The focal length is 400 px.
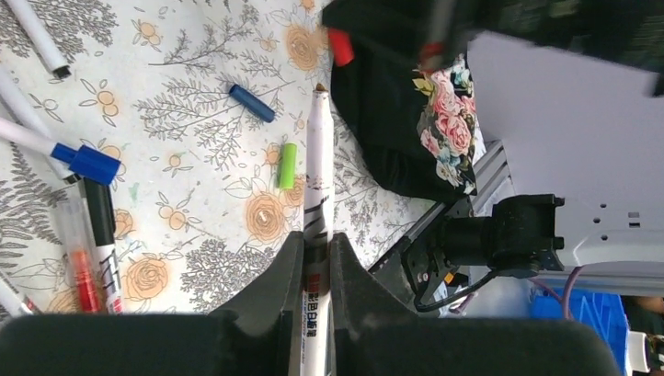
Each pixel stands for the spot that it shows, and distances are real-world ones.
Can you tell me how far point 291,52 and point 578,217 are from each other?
33.8 centimetres

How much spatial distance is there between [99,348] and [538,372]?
35 mm

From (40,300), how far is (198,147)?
0.445 feet

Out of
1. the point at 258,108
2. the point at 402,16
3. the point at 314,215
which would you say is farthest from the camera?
the point at 258,108

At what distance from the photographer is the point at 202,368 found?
3.1cm

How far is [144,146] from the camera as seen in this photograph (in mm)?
262

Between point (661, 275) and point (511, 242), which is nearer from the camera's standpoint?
point (511, 242)

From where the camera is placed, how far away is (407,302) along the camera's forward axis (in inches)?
18.27

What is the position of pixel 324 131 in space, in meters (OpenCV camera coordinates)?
(-0.003, -0.017, 0.121)

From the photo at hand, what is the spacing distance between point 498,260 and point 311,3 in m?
0.350

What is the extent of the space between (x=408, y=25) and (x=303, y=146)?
161 millimetres

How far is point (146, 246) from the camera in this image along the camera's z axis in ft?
0.839

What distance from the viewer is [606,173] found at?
2.221 feet

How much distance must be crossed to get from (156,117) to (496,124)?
25.37 inches

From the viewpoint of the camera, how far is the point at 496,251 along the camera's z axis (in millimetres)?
447

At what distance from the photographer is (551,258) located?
1.364 ft

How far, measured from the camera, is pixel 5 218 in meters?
0.203

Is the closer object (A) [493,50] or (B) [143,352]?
(B) [143,352]

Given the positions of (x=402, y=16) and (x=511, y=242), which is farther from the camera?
(x=511, y=242)

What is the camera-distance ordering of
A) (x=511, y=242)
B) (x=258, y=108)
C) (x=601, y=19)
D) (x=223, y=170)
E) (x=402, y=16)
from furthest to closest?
1. (x=511, y=242)
2. (x=258, y=108)
3. (x=223, y=170)
4. (x=402, y=16)
5. (x=601, y=19)

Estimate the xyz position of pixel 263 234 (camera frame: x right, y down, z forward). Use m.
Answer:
(-0.057, 0.039, 0.326)

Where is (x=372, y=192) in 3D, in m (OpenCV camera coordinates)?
(0.045, 0.005, 0.443)

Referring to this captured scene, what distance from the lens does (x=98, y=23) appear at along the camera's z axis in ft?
0.817
